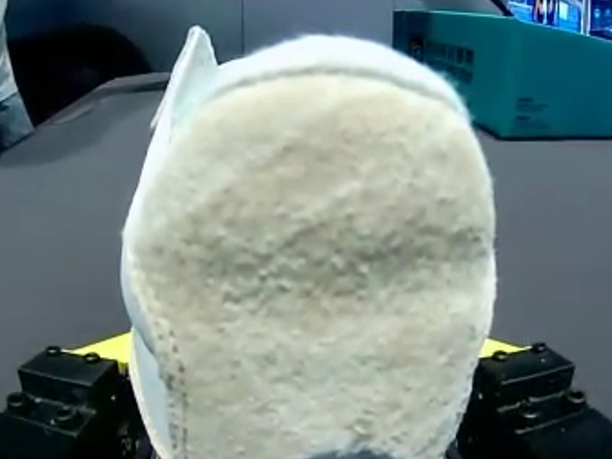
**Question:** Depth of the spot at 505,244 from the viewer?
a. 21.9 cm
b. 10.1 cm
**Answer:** a

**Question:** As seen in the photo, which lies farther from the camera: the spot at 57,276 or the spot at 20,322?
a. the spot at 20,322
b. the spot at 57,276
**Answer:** b

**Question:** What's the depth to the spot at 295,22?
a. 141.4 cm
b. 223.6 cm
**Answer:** b

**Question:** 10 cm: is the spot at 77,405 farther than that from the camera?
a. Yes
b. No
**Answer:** b

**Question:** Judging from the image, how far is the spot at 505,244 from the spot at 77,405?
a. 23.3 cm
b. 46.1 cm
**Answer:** a

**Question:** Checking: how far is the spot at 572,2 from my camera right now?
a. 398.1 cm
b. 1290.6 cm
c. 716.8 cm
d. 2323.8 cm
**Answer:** a

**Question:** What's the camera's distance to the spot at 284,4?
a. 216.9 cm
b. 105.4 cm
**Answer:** a

